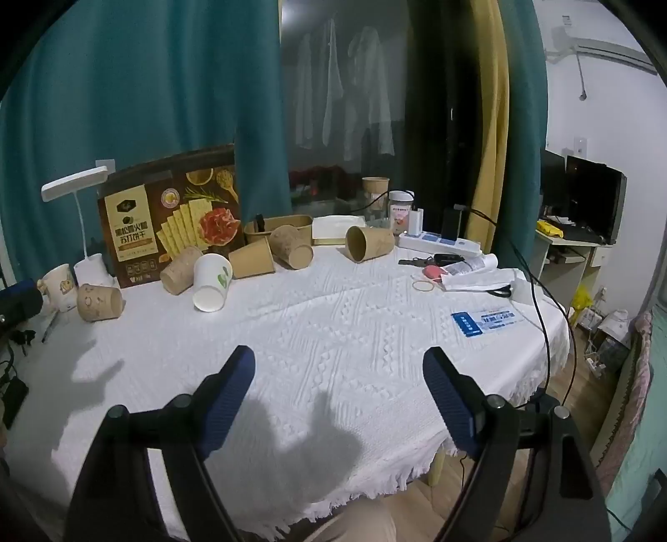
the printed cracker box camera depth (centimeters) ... 42.7
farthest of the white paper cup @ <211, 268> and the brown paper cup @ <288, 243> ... brown paper cup
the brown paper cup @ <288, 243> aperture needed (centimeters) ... 6.8
